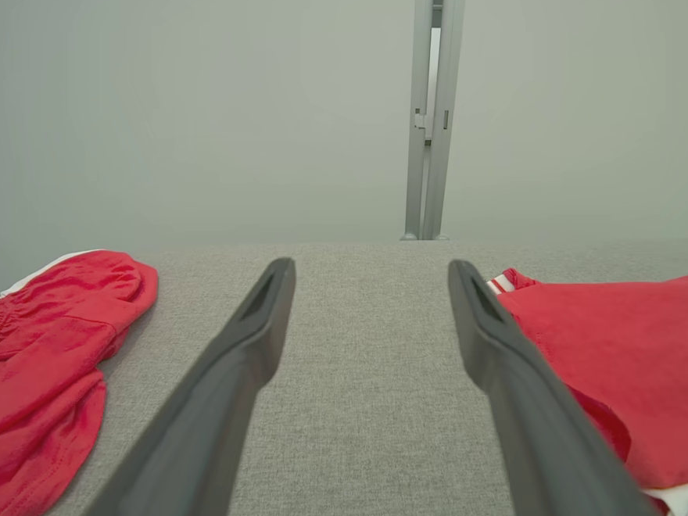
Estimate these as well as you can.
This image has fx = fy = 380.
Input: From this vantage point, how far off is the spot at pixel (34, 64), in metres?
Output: 0.68m
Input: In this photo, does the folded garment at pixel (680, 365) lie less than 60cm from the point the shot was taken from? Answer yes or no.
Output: yes
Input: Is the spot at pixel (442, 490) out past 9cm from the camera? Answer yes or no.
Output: yes
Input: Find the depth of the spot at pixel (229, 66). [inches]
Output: 27in
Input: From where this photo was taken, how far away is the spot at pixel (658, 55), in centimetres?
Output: 67cm
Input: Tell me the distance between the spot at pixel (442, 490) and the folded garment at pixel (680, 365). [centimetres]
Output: 18cm
